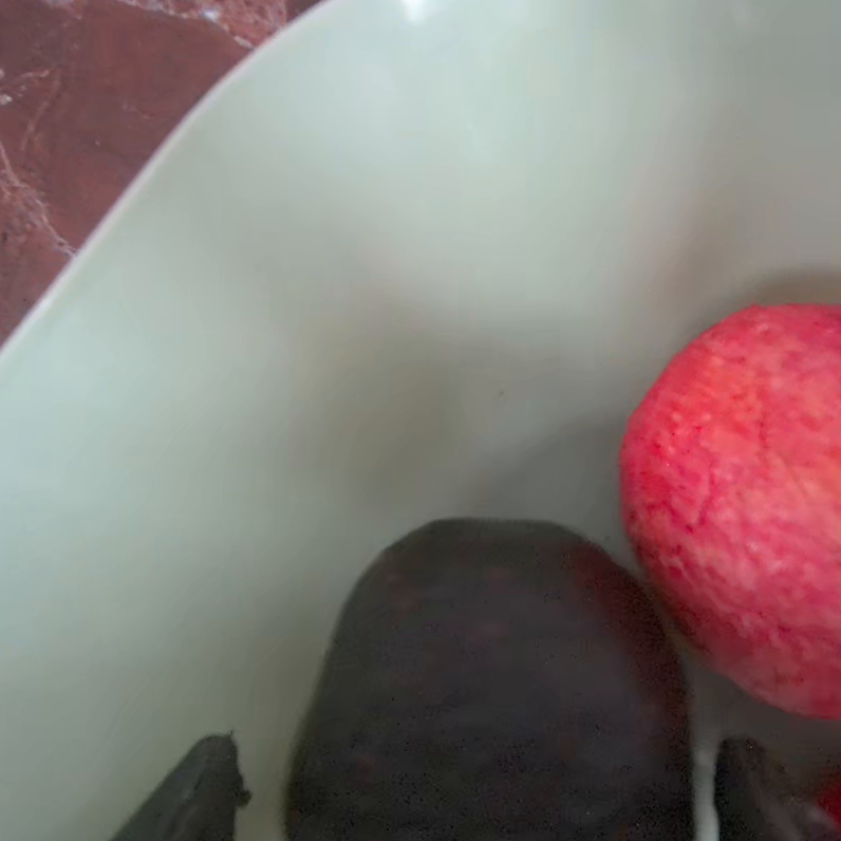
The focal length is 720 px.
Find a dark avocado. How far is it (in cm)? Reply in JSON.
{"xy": [488, 787], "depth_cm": 7.8}
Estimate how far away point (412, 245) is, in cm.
10.3
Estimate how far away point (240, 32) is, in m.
0.152
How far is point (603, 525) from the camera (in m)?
0.130
